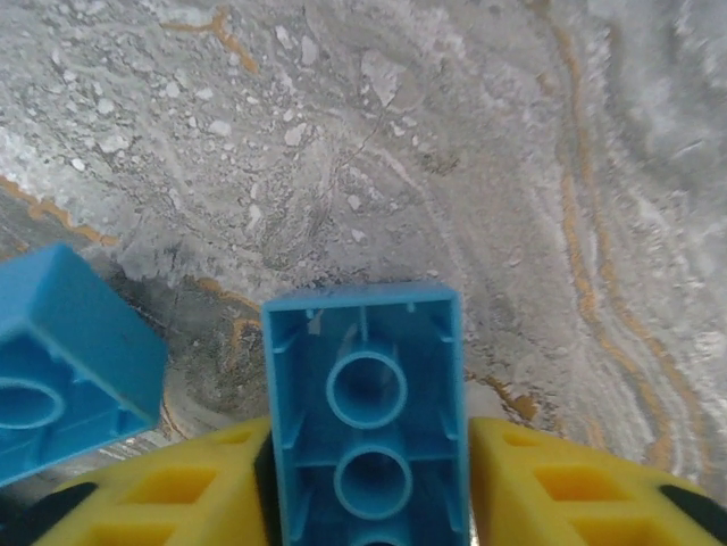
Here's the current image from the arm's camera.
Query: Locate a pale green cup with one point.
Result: I don't see the pale green cup anywhere in the frame.
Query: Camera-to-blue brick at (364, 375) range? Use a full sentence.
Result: The range from the camera to the blue brick at (364, 375) is 0.082 metres.
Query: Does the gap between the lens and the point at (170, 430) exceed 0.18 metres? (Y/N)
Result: N
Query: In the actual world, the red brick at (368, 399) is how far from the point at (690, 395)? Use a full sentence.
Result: I don't see the red brick anywhere in the frame.
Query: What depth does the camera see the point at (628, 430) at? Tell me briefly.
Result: The depth of the point at (628, 430) is 0.095 metres.
